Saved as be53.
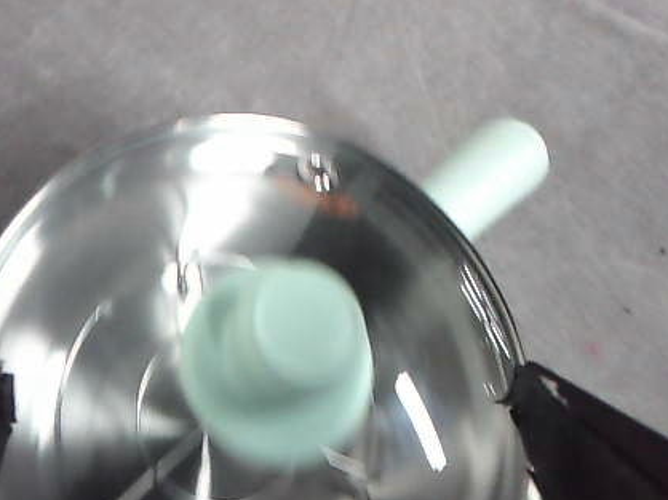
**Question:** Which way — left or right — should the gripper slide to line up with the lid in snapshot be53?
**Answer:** left

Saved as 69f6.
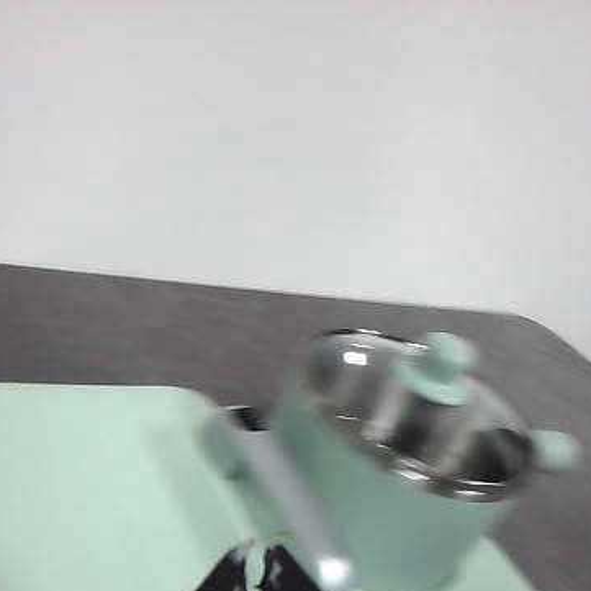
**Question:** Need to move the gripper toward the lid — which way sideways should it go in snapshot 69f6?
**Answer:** right

